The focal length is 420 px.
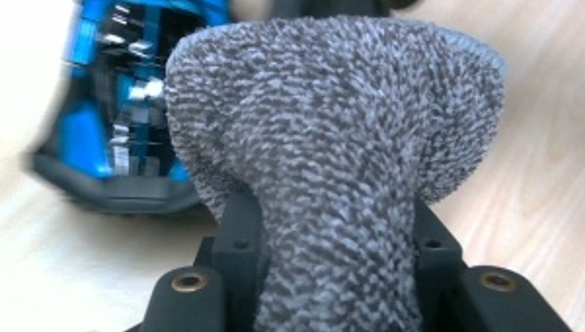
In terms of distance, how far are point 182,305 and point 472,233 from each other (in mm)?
166

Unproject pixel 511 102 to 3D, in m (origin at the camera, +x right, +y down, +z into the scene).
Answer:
(0.123, -0.035, 0.242)

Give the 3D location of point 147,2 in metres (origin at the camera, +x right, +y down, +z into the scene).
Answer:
(-0.060, -0.067, 0.177)

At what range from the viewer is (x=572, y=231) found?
208 millimetres

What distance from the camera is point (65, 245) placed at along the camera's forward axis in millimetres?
152

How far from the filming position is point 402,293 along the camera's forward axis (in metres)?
0.060

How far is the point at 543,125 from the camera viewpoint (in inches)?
9.42

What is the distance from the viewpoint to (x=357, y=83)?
76 mm

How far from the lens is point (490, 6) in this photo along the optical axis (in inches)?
11.16

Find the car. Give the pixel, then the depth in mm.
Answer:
(125,81), 155 mm

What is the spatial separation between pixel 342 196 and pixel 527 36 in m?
0.270

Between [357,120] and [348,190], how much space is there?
0.54 inches

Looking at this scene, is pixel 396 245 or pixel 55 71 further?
pixel 55 71

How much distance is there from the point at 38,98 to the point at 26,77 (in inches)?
0.51

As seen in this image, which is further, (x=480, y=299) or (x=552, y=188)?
(x=552, y=188)

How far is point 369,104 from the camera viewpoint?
0.075 metres

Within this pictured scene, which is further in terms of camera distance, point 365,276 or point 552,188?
point 552,188

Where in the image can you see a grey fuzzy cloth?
[334, 149]

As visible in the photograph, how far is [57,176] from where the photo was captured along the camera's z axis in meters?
0.131
